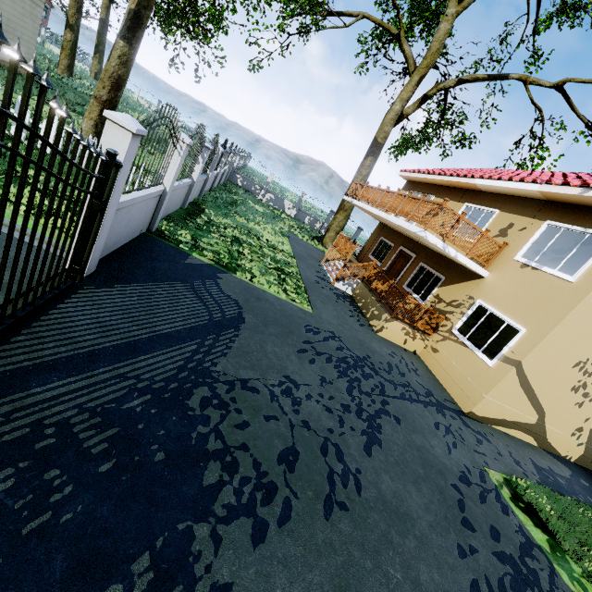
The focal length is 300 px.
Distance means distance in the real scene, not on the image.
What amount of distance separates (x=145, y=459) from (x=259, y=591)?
1.57 metres

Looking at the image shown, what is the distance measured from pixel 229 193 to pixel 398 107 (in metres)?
12.2

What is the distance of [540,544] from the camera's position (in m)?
5.30

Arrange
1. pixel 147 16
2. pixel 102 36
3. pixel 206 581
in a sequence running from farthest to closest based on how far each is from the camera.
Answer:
pixel 102 36
pixel 147 16
pixel 206 581

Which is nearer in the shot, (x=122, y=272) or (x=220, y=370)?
(x=220, y=370)

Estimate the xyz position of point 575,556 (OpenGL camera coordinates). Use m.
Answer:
(5.16, -4.80, -5.46)

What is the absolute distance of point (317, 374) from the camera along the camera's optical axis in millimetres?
6180

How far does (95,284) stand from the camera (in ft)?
16.0

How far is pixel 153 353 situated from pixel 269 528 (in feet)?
8.71

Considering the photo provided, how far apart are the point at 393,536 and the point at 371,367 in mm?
4385

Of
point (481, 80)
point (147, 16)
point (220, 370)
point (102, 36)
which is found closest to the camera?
point (220, 370)

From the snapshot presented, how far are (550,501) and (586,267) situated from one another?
565 centimetres

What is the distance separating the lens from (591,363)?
8.30 m

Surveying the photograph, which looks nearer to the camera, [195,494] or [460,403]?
[195,494]

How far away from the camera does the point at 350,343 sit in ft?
28.2

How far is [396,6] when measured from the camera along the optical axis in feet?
63.2

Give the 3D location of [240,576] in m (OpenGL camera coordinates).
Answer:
(-0.48, -2.45, -2.58)

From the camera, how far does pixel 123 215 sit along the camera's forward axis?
5637 millimetres

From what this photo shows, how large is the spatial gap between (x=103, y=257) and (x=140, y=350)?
2569 mm

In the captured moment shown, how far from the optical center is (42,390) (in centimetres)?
302

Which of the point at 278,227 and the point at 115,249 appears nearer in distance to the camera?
the point at 115,249

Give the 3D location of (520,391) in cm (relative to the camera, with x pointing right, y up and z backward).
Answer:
(642, -274, -847)

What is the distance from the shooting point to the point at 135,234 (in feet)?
22.9
